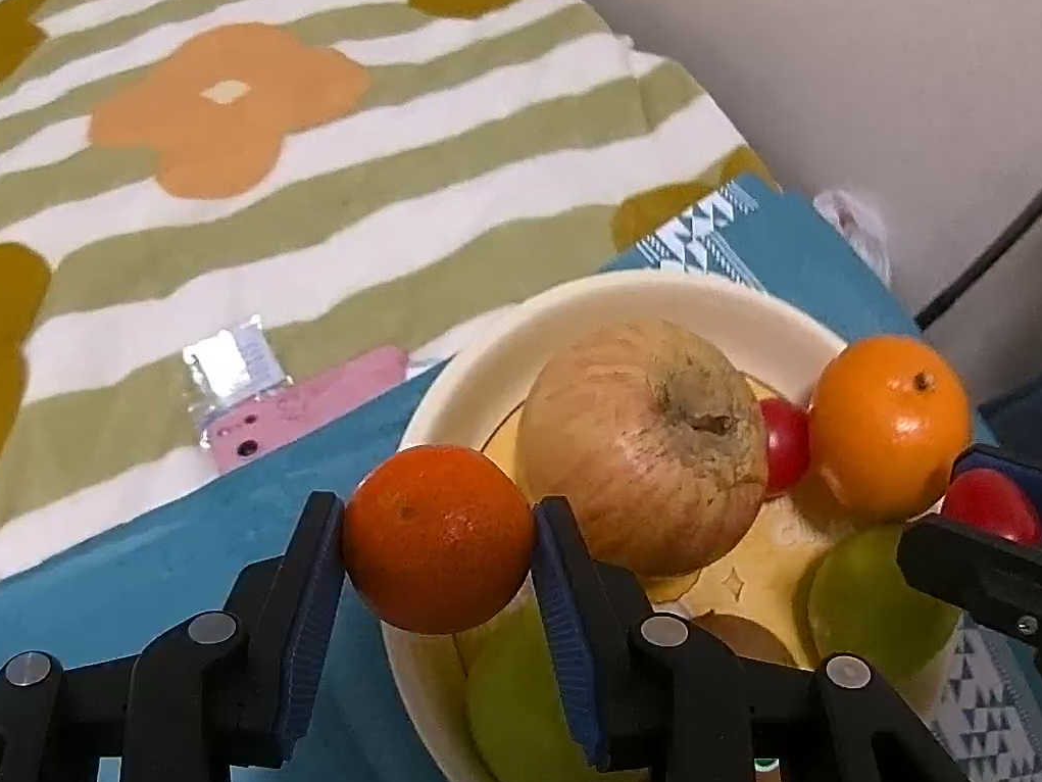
1. To tow the small red fruit at <787, 424> farther from the mandarin at <435, 530>, which way should the robot drag it, right or left?
[A] right
[B] left
A
2. After rotating the photo 90 degrees clockwise, is the mandarin at <435, 530> higher or lower than the small red fruit at <787, 424>?
[A] lower
[B] higher
B
